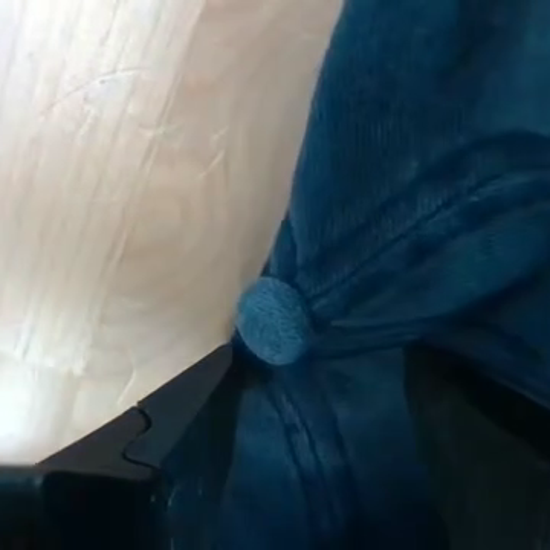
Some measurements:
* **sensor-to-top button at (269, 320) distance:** 0.100 m
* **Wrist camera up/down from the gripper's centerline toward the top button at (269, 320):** up
